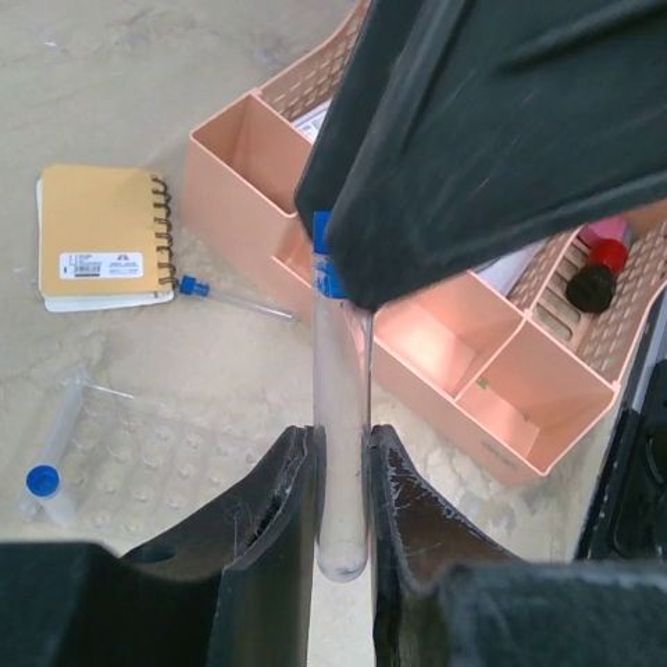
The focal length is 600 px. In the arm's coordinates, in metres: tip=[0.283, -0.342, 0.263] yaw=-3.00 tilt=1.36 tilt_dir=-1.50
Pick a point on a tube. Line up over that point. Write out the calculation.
Tube: pixel (342, 405)
Where the gripper would land: (344, 440)
Gap right in the image ~ -0.008 m
Gap up in the image ~ -0.002 m
Image right, in the arm's axes = (cos(yaw), sin(yaw)) = (cos(-3.00), sin(-3.00)) = (-0.990, -0.141)
Image up, in the arm's axes = (-sin(yaw), cos(yaw)) = (0.141, -0.990)
Move = gap right * image right + gap up * image up = -0.008 * (-0.990, -0.141) + (-0.002) * (0.141, -0.990) = (0.008, 0.003) m
Target = tip + move = (0.283, -0.342) + (0.008, 0.003) = (0.291, -0.339) m
Length of the move = sqrt(0.008**2 + 0.003**2) = 0.009 m
Lined up before moving (within 0.02 m)? 0.009 < 0.02, so yes
